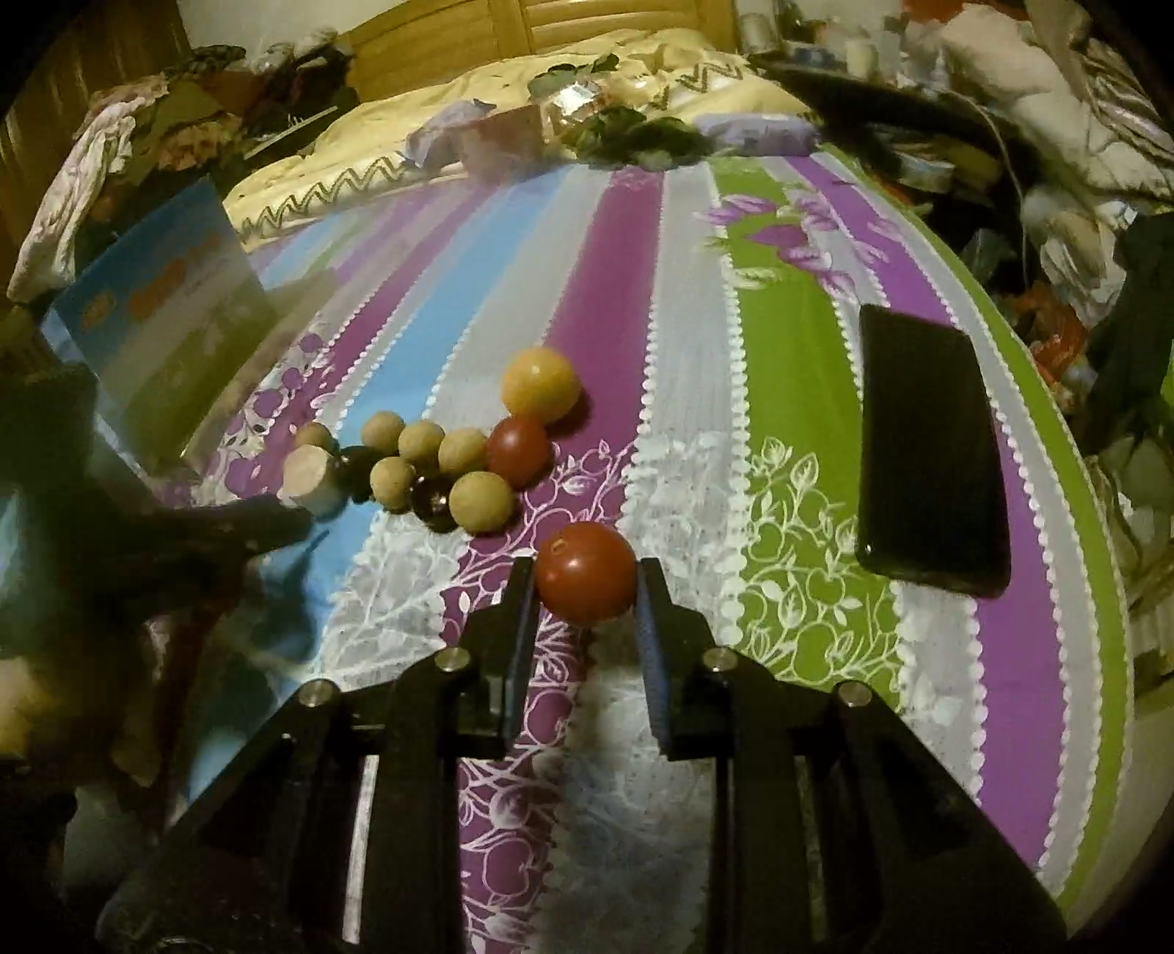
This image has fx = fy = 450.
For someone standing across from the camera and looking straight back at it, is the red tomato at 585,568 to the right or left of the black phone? Right.
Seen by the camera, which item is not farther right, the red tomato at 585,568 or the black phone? The red tomato.
